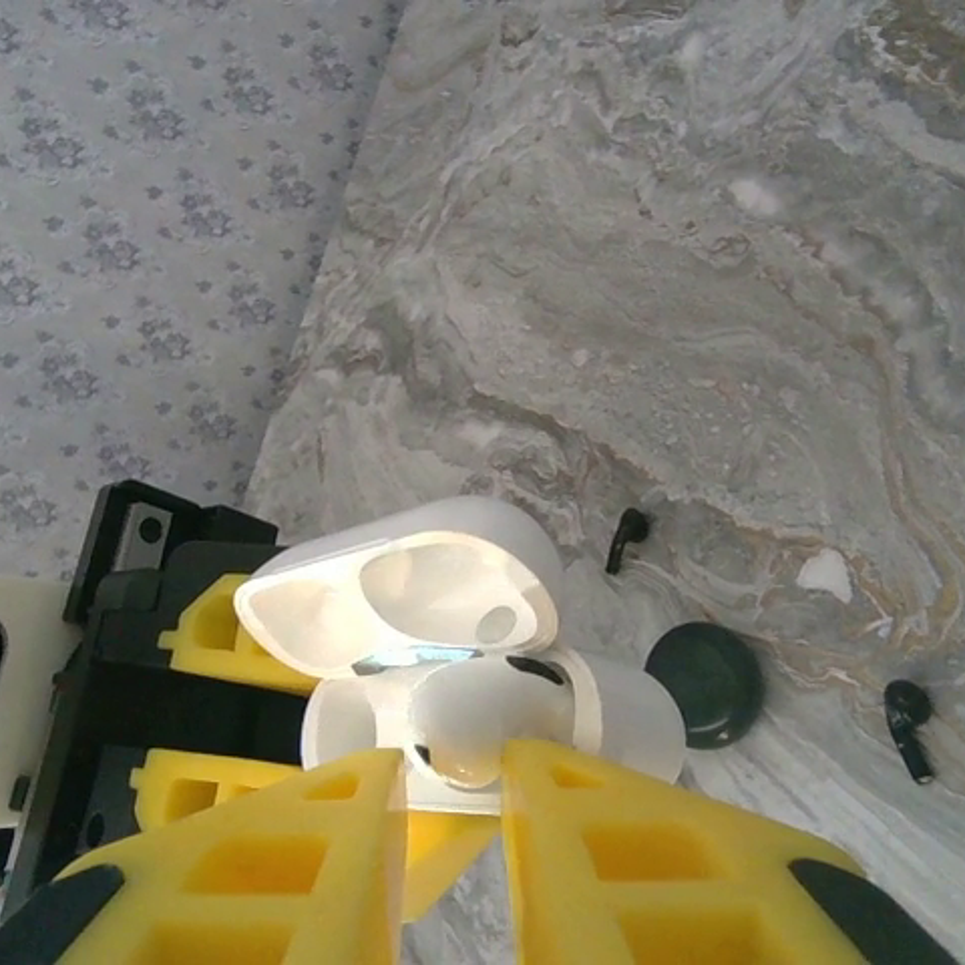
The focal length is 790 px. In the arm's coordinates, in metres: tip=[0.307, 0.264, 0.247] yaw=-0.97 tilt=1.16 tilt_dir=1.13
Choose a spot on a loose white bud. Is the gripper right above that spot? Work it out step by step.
Loose white bud: pixel (475, 714)
Where the gripper would land: (472, 781)
Offset right in the picture ≈ 0.001 m
Offset up in the picture ≈ 0.007 m
Picture right, in the arm's axes = (cos(yaw), sin(yaw)) = (cos(-0.97), sin(-0.97)) = (0.565, -0.825)
Picture up, in the arm's axes = (-sin(yaw), cos(yaw)) = (0.825, 0.565)
Move = offset right × picture right + offset up × picture up = 0.001 × (0.565, -0.825) + 0.007 × (0.825, 0.565) = (0.006, 0.003) m
New position = tip + move = (0.307, 0.264) + (0.006, 0.003) = (0.313, 0.267) m
Distance to move = √(0.006² + 0.003²) = 0.007 m
Lined up (within 0.02 m)? 0.007 < 0.02, so yes
